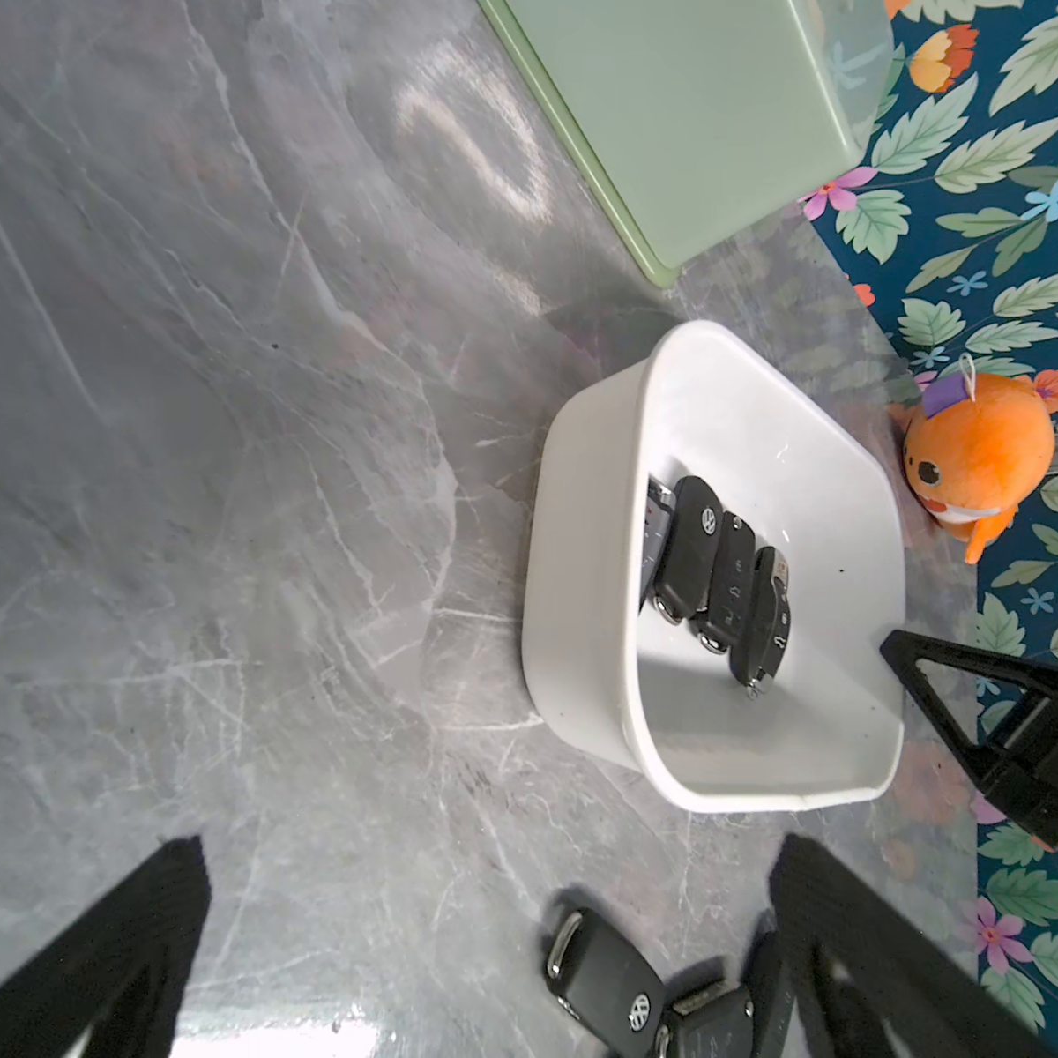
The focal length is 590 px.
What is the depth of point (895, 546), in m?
0.33
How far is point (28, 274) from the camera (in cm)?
14.3
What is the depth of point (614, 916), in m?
0.26
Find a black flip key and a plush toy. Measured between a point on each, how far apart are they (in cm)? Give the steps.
Black flip key: at (603, 982), depth: about 22.9 cm
Plush toy: at (979, 428), depth: about 46.8 cm
Gap in the image plane: about 41.7 cm
Depth gap = 46.8 - 22.9 = 23.9 cm
Total distance = sqrt(gap in the image plane^2 + depth gap^2) = sqrt(41.7^2 + 23.9^2) = 48.1 cm
